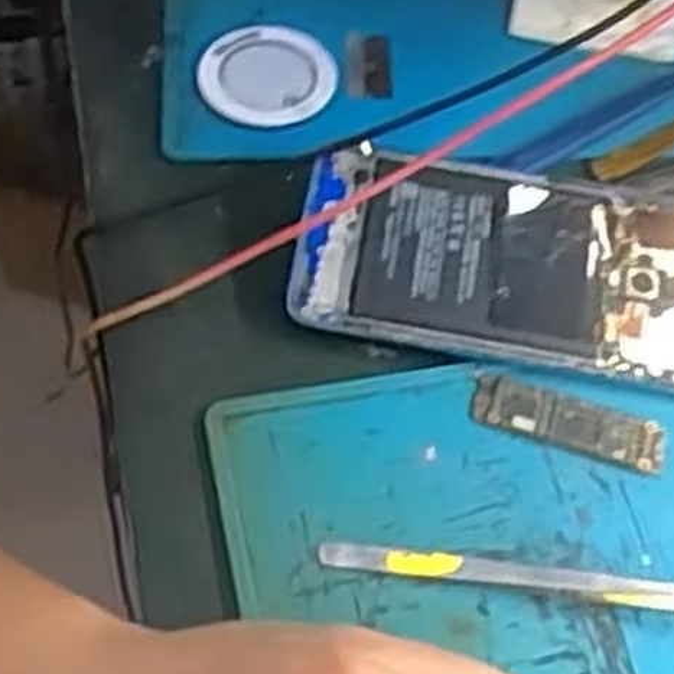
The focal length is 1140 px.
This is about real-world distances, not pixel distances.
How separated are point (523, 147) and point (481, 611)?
7.38 inches

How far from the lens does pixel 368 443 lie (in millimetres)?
386

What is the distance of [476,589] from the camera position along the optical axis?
0.36 m

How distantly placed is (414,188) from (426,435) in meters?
0.09

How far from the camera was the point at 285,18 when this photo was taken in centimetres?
48.0

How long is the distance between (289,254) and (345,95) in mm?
99

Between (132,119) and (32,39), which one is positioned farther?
(32,39)

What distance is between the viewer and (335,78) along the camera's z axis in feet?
1.56

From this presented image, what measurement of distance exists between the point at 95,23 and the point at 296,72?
0.10 meters

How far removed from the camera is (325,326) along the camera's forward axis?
1.319 feet

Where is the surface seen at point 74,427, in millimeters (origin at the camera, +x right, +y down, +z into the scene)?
(-291, 101, 1261)

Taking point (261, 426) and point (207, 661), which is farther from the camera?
point (261, 426)

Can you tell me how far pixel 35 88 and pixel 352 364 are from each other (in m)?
0.96

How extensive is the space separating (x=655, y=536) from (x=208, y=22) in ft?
0.91

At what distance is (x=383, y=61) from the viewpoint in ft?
1.59

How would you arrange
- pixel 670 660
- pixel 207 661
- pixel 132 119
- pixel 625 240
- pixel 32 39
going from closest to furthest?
pixel 207 661 < pixel 670 660 < pixel 625 240 < pixel 132 119 < pixel 32 39

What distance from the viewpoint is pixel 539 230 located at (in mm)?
415

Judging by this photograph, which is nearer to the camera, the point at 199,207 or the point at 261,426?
the point at 261,426

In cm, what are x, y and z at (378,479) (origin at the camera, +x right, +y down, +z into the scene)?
(1.4, 4.7, 37.8)

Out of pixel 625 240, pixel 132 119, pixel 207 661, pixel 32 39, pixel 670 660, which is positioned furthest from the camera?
pixel 32 39

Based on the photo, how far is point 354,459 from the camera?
38.2 cm

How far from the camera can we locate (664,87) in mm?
485

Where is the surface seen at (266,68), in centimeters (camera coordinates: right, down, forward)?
(-3.0, -11.3, 47.5)
